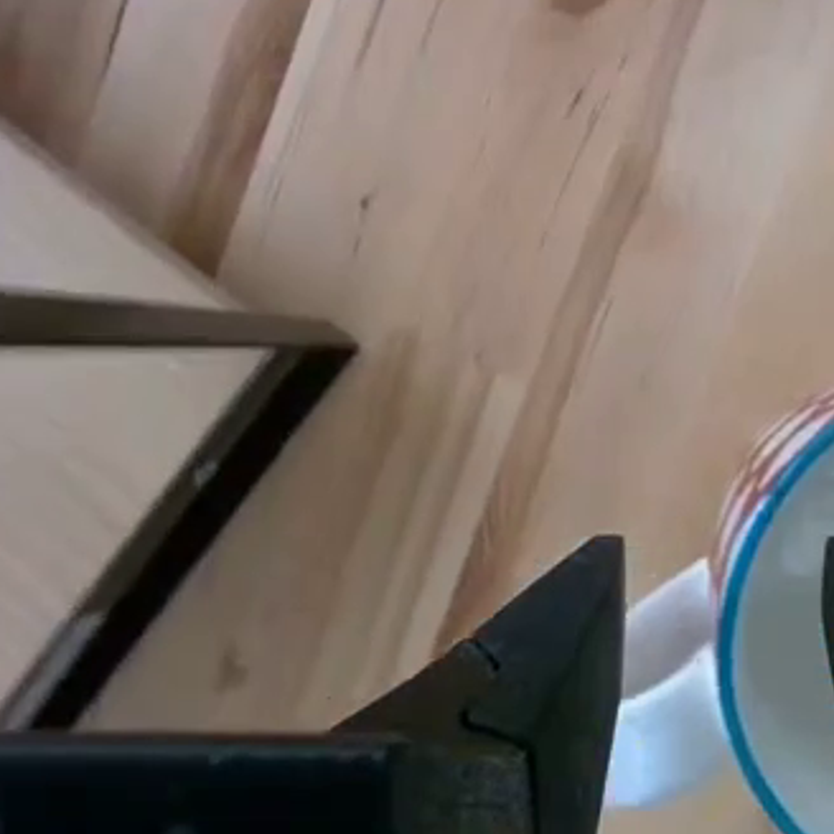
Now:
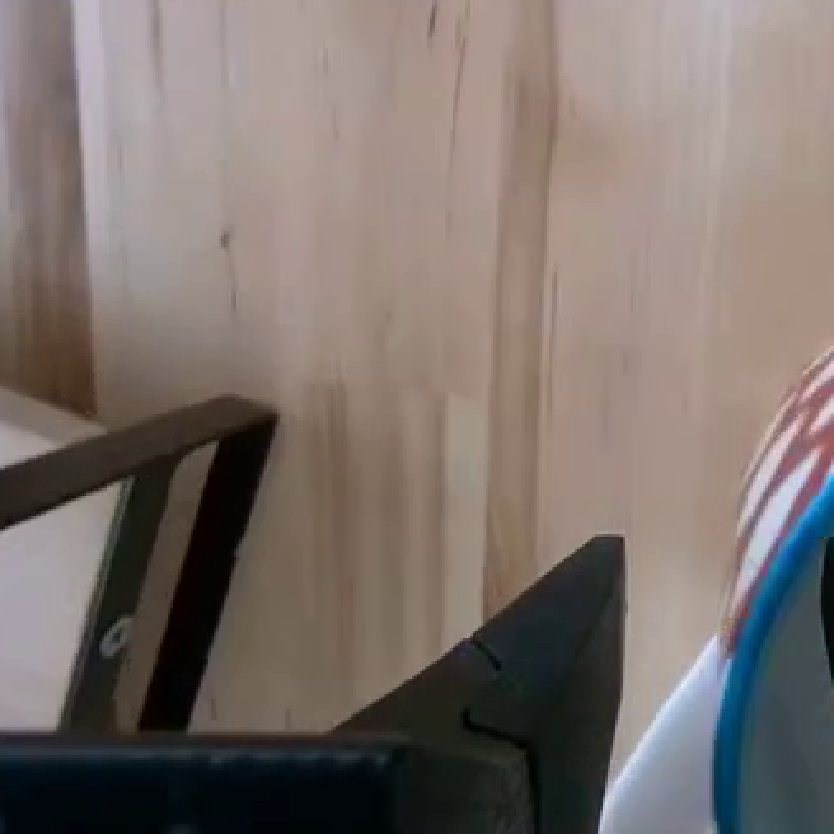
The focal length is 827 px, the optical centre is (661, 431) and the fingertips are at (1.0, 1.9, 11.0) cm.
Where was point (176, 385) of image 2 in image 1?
[284, 295]
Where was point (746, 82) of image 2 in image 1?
[785, 209]
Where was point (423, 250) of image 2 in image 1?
[515, 257]
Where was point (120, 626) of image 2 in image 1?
[208, 467]
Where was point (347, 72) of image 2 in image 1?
[502, 113]
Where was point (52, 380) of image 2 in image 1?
[186, 247]
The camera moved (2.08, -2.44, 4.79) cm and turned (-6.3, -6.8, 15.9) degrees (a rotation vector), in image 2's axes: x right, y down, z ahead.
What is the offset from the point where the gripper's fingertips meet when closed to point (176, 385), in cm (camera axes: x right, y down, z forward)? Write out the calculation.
Match in image 1: (284, 295)
Lens distortion: small
Without the rotation = (284, 295) rotated by (6.3, 6.8, -15.9) degrees = (357, 303)
Disparity in x = 357 - 176 = 181 px
Pixels from centre = 357 - 661 = -304 px
Depth = (focal length * move right - pixels from centre * move ahead) / disparity = (827 * 2.08 - (-304) * 4.79) / 181 = (1720.16 - (-1456.16)) / 181 = 3176.32 / 181 = 17.5 cm
Right of the camera = (x - centre x) * depth / focal length = (176 - 661) * 17.5 / 827 = -10.3 cm
Down from the camera = (y - centre y) * depth / focal length = (385 - 431) * 17.5 / 827 = -1.0 cm
Offset = (right, down, depth) - fingertips = (-10.3, -1.0, 17.5) - (1.0, 1.9, 11.0) = (-11.3, -2.9, 6.5) cm
Is that point where the fingertips would close? no
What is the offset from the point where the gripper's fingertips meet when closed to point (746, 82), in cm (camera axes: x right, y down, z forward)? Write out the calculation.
Match in image 1: (785, 209)
Lens distortion: small
Without the rotation = (785, 209) rotated by (6.3, 6.8, -15.9) degrees = (810, 62)
Disparity in x = 810 - 746 = 64 px
Pixels from centre = 810 - 661 = 149 px
Depth = (focal length * move right - pixels from centre * move ahead) / disparity = (827 * 2.08 - 149 * 4.79) / 64 = (1720.16 - 713.71) / 64 = 1006.45 / 64 = 15.7 cm
Right of the camera = (x - centre x) * depth / focal length = (746 - 661) * 15.7 / 827 = 1.6 cm
Down from the camera = (y - centre y) * depth / focal length = (82 - 431) * 15.7 / 827 = -6.6 cm
Offset = (right, down, depth) - fingertips = (1.6, -6.6, 15.7) - (1.0, 1.9, 11.0) = (0.6, -8.5, 4.7) cm
Is that point where the fingertips would close? no
